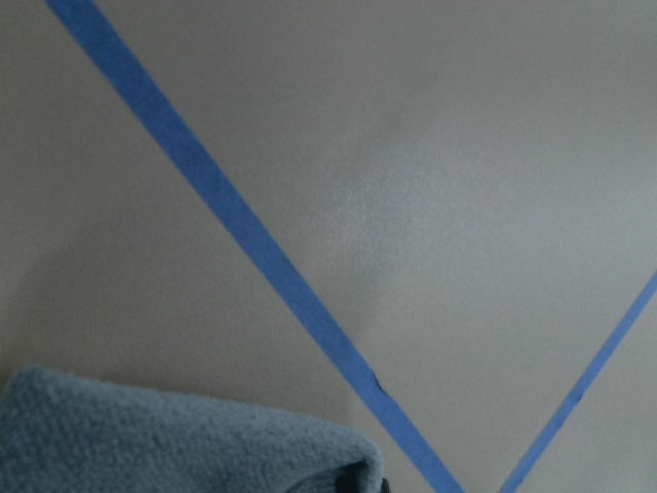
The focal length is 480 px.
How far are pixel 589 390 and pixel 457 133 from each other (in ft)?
0.519

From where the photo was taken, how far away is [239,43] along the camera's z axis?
0.148 m

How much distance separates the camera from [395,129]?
0.582ft

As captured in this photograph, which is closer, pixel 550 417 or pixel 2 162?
pixel 2 162

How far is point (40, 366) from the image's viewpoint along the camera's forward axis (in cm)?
12.9

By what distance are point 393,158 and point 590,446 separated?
0.196 meters

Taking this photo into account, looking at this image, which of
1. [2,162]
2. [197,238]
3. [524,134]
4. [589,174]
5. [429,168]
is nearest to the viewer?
[2,162]

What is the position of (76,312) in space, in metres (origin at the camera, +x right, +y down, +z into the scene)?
(-0.071, 0.018, 0.133)

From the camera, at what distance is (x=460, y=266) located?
0.199m

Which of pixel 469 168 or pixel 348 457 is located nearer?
pixel 348 457

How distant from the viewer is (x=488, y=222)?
0.668 ft

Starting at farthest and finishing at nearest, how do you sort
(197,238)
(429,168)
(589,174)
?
(589,174) > (429,168) > (197,238)

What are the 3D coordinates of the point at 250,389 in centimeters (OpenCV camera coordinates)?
(-2.6, 4.7, 16.0)

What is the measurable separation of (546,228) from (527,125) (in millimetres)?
48

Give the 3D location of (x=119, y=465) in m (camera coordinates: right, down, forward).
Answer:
(-0.058, 0.060, 0.132)

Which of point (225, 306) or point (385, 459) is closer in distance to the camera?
point (225, 306)

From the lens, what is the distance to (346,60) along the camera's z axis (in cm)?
16.5

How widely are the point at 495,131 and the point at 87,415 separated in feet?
0.590

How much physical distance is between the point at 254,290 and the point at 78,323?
0.052 meters

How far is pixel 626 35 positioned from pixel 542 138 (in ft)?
0.263

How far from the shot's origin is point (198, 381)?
0.496ft

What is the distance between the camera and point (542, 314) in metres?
0.225

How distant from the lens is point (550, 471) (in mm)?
239
